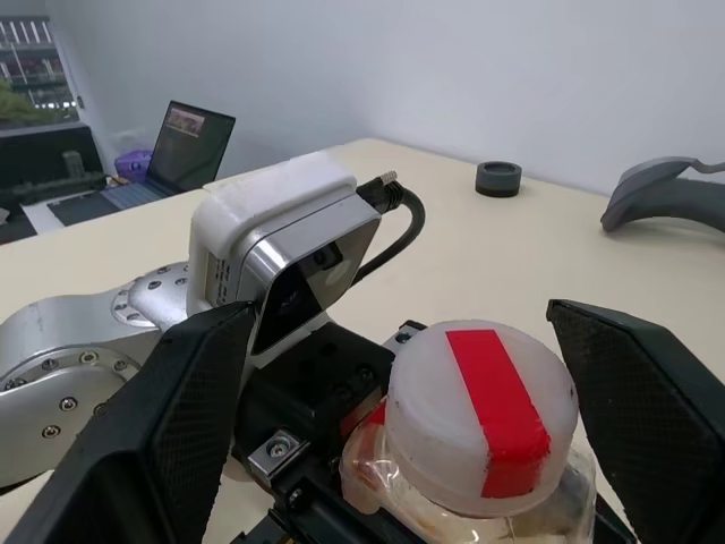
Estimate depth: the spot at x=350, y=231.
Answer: ~12.0 centimetres
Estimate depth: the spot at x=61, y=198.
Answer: ~100.5 centimetres
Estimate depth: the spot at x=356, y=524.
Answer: ~10.8 centimetres
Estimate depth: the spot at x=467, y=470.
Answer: ~7.6 centimetres
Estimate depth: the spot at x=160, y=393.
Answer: ~6.2 centimetres
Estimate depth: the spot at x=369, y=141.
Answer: ~83.9 centimetres
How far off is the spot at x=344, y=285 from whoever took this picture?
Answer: ~14.5 centimetres
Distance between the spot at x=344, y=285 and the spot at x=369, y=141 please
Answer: ~73.6 centimetres
